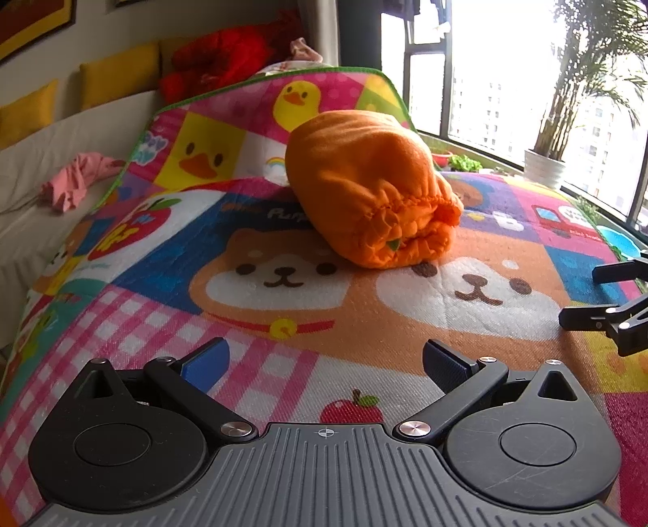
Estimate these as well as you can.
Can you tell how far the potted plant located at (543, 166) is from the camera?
Maybe 136.3 centimeters.
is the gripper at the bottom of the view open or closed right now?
it's open
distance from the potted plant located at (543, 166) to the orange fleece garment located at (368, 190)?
They're about 178.8 centimeters apart.
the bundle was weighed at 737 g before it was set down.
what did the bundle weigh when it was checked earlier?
it weighed 737 g.
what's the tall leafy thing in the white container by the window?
it's a potted plant that looks like a palm.
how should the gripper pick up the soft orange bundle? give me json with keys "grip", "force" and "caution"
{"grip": "close the fingers around the middle of the bundle", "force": "gentle but firm enough to squeeze the soft fabric", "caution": "avoid pinching the mat underneath"}
